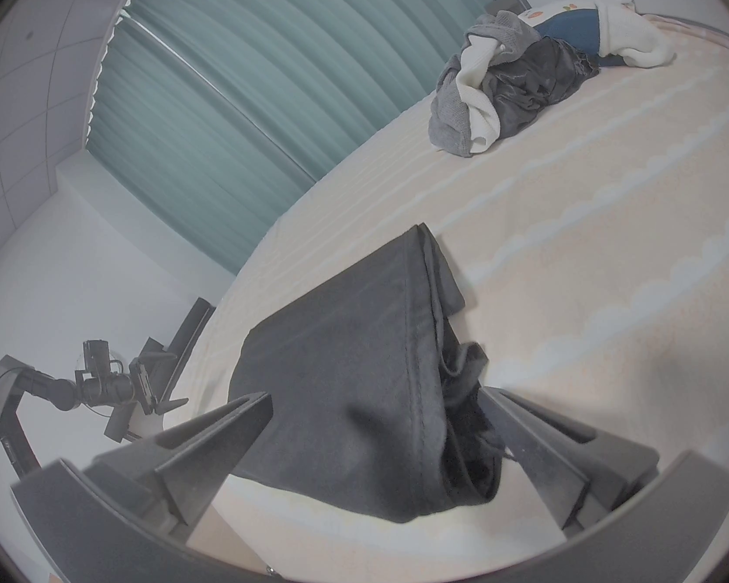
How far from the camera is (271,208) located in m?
1.809

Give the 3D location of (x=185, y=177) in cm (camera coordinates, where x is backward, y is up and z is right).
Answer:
(-157.1, 101.1, -162.7)

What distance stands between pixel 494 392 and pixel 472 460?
3.3cm

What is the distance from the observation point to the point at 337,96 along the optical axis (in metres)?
1.127

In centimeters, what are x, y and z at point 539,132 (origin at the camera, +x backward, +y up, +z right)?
(-17.3, 17.3, 19.2)

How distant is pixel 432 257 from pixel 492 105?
0.217 meters

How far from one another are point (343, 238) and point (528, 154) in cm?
27.7

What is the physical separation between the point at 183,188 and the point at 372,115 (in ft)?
5.954

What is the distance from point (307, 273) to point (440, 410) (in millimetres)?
329

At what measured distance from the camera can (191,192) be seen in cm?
168.9

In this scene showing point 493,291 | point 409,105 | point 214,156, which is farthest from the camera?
point 214,156

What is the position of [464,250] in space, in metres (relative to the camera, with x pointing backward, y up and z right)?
(-0.166, 0.031, 0.078)

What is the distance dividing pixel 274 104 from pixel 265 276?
135.1 centimetres

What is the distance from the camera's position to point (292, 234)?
2.343 ft

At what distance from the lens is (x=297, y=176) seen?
1571 millimetres

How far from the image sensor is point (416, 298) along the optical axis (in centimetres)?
14.7

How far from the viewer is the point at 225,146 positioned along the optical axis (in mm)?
1379

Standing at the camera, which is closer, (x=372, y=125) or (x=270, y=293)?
(x=270, y=293)

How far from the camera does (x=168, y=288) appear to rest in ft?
6.356

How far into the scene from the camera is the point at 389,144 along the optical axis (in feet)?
1.972

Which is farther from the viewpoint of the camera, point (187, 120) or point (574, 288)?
point (187, 120)

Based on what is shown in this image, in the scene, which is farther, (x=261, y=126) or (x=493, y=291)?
(x=261, y=126)

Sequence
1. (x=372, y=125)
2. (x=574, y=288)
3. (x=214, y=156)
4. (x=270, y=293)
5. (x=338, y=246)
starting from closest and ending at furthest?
(x=574, y=288) → (x=338, y=246) → (x=270, y=293) → (x=372, y=125) → (x=214, y=156)
